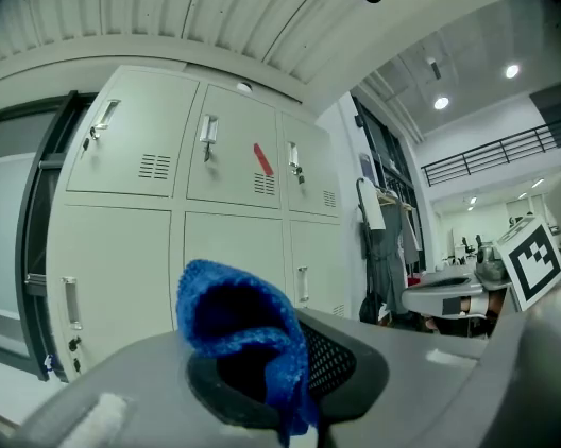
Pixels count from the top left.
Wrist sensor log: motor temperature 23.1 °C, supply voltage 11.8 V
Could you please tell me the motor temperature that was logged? It was 23.1 °C.
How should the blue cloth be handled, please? Grip it gently but firmly by a fold, and keep it from snagging on nearby parts.
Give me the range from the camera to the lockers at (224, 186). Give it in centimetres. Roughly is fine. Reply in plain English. The estimated depth of the lockers at (224, 186) from the camera is 39 centimeters.
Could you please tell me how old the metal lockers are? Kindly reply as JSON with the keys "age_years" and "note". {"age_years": null, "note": "The age of the lockers can't be told from the photo."}
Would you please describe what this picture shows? A wide-angle indoor view shows a blue cloth held up close in front of pale metal lockers, with hanging clothes and a black-and-white square marker off to the right.
